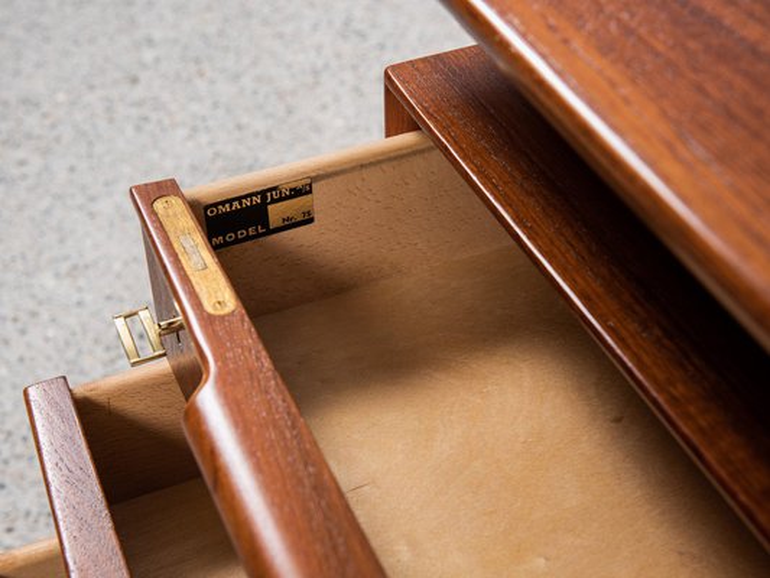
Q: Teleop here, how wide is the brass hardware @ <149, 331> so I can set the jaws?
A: 2.2 cm.
